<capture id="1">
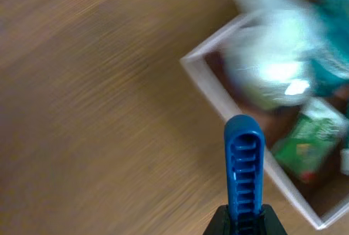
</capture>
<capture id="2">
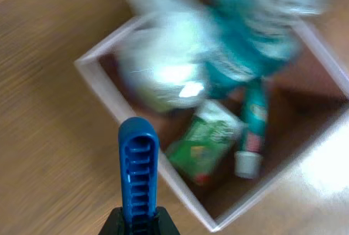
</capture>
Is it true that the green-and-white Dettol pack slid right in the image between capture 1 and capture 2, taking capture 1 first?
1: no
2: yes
1
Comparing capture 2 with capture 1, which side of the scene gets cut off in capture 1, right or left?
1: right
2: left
1
